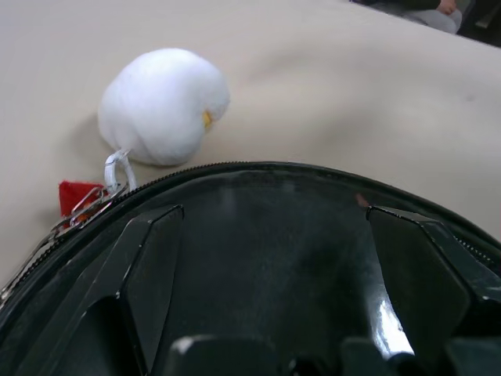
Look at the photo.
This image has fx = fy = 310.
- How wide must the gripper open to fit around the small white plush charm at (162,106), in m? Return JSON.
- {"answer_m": 0.047}
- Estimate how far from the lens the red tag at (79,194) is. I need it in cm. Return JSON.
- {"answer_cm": 12.0}
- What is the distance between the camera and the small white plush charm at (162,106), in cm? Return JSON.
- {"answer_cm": 13.6}
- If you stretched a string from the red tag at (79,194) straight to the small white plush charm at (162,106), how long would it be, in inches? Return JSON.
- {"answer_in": 2.0}
